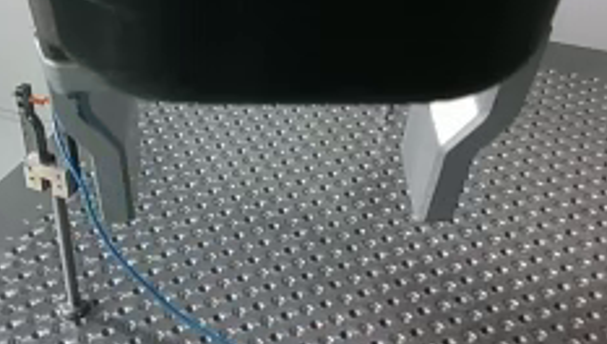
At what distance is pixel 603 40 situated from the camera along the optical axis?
4.284 ft

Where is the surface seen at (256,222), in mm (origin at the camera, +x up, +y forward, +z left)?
(-38, 598, 35)

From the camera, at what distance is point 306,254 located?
0.57 metres

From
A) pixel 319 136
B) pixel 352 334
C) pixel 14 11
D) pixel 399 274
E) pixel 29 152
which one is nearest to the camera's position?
pixel 29 152

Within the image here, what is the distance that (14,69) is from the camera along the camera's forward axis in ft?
6.08

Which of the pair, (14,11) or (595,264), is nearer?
(595,264)

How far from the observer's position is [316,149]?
68.1 cm

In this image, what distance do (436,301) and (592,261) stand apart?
123mm

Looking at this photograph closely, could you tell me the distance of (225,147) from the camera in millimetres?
675

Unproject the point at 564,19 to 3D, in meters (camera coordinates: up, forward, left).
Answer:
(0.242, 1.308, -0.408)

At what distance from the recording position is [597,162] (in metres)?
0.69

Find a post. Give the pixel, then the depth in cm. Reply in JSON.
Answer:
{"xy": [69, 254], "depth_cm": 48.3}

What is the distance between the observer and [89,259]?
55.5 cm

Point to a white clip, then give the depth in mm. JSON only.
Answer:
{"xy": [37, 175], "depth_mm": 440}

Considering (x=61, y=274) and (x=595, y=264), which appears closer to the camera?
(x=61, y=274)

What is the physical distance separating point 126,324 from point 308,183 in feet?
0.66

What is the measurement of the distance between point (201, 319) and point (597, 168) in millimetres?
361

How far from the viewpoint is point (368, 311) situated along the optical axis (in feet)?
1.76

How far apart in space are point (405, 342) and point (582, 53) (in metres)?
0.46
